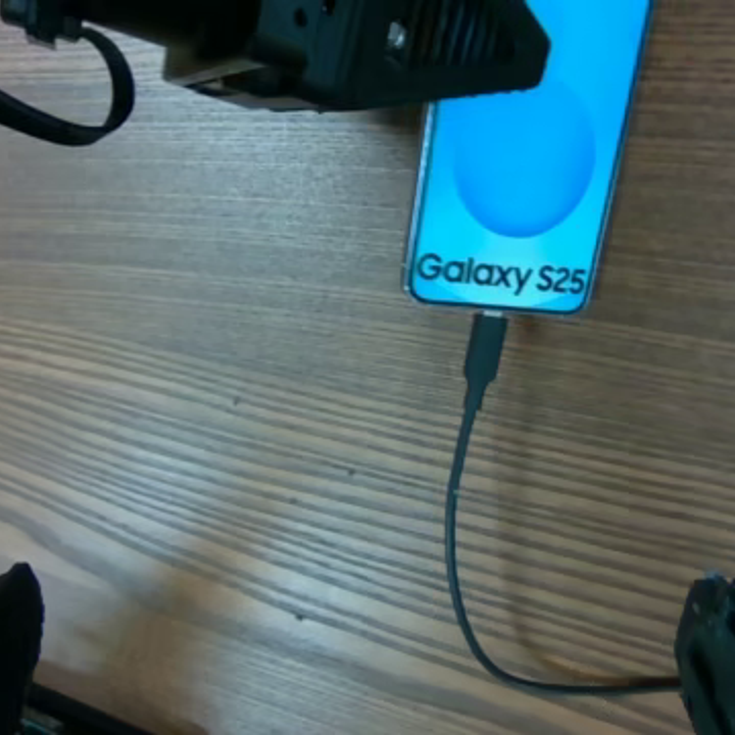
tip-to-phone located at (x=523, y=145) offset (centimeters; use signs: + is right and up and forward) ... (5.3, 4.6, 15.8)
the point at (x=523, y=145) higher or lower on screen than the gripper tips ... higher
